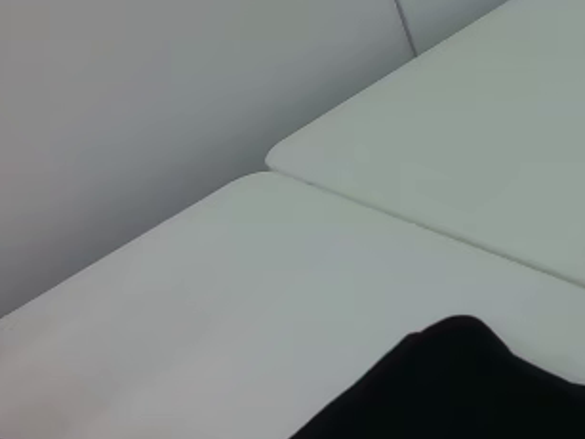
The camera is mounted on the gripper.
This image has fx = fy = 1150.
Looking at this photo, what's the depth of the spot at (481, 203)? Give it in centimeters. ~67.9 centimeters
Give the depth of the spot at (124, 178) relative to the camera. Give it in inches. ~34.9 inches
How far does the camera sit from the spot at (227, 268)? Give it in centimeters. ~73.9 centimeters
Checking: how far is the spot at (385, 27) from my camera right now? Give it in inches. ~37.5 inches
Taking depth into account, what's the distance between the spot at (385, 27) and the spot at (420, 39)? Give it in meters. ~0.036 meters
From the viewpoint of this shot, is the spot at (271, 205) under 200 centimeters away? yes
